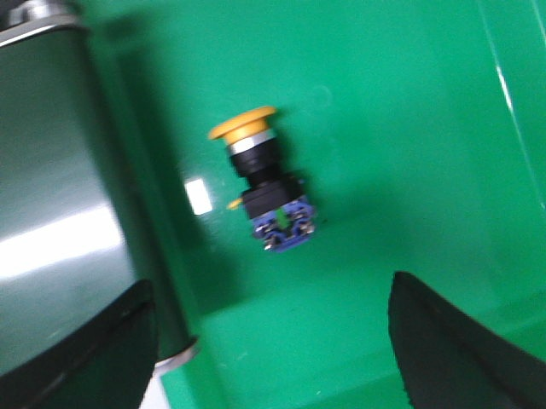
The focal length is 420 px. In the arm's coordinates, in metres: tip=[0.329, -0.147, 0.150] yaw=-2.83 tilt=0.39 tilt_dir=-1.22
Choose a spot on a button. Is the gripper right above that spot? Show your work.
Button: pixel (260, 188)
Spot straight below the gripper: (282, 255)
Error right in the image ~ -0.011 m
Error up in the image ~ 0.039 m
Image right, in the arm's axes = (cos(yaw), sin(yaw)) = (cos(-2.83), sin(-2.83)) = (-0.952, -0.307)
Image up, in the arm's axes = (-sin(yaw), cos(yaw)) = (0.307, -0.952)
Move = error right * image right + error up * image up = -0.011 * (-0.952, -0.307) + 0.039 * (0.307, -0.952) = (0.022, -0.034) m
Target = tip + move = (0.329, -0.147) + (0.022, -0.034) = (0.351, -0.181) m
Distance to move = sqrt(0.022**2 + (-0.034)**2) = 0.040 m
Lined up (within 0.02 m)? 0.040 >= 0.02, so no
